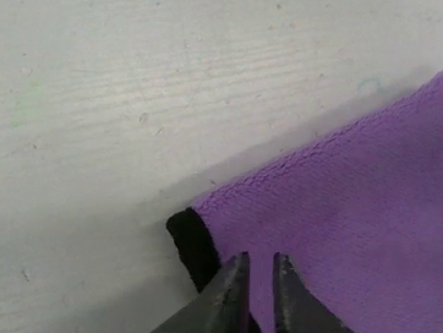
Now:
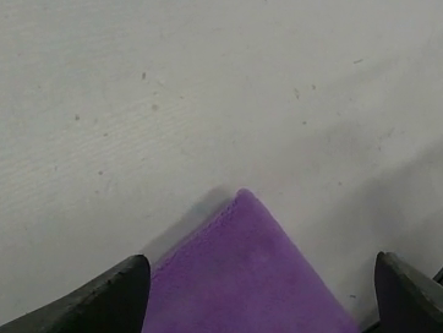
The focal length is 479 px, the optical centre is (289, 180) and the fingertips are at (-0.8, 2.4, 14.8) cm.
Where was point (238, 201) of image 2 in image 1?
[438, 81]
